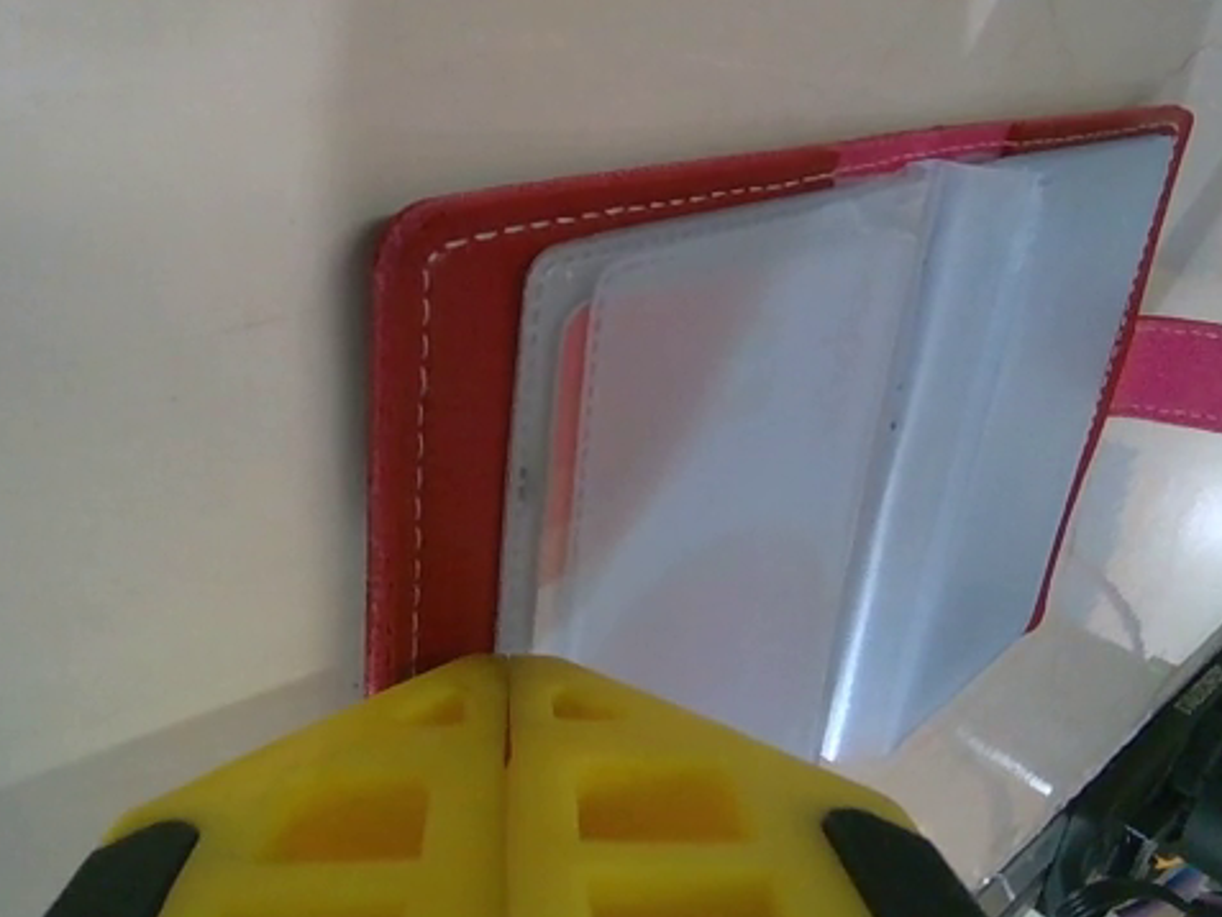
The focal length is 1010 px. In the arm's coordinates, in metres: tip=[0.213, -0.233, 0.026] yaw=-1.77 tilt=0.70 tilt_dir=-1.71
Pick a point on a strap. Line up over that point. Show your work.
Strap: pixel (1215, 365)
Where the gripper would land: (433, 643)
Gap right in the picture ≈ 0.173 m
Gap up in the picture ≈ -0.016 m (measured in the arm's xy plane; from this camera angle, the point appears above the landing spot)
Picture right, in the arm's axes = (cos(yaw), sin(yaw)) = (cos(-1.77), sin(-1.77)) = (-0.198, -0.980)
Picture up, in the arm's axes = (-sin(yaw), cos(yaw)) = (0.980, -0.198)
Move = gap right * picture right + gap up * picture up = 0.173 * (-0.198, -0.980) + (-0.016) * (0.980, -0.198) = (-0.050, -0.166) m
Goal = tip + move = (0.213, -0.233) + (-0.050, -0.166) = (0.163, -0.399) m
Distance to move = sqrt((-0.050)^2 + (-0.166)^2) = 0.173 m
Lined up already (within 0.02 m)? 0.173 >= 0.02, so no
